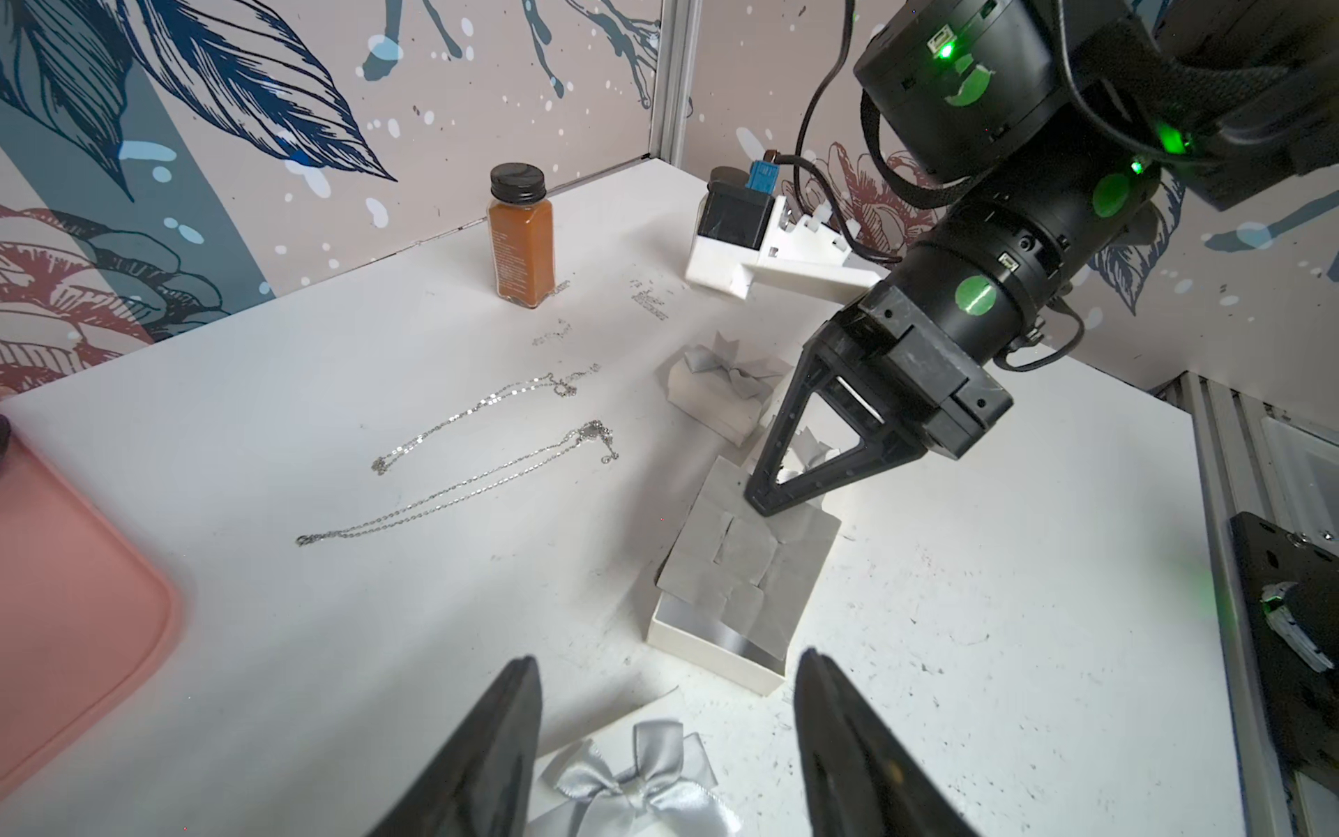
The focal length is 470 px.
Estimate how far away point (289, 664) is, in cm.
23.1
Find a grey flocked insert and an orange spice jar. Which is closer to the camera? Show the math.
Grey flocked insert: at (747, 573), depth: about 22.4 cm
Orange spice jar: at (521, 235), depth: about 38.6 cm
Comparison: 22.4 < 38.6
Closer: grey flocked insert
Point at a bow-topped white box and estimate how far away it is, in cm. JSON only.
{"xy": [636, 789], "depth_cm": 18.3}
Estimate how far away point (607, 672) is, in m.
0.249
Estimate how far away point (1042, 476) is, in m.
0.389
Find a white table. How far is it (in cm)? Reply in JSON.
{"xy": [1016, 653], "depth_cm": 28.7}
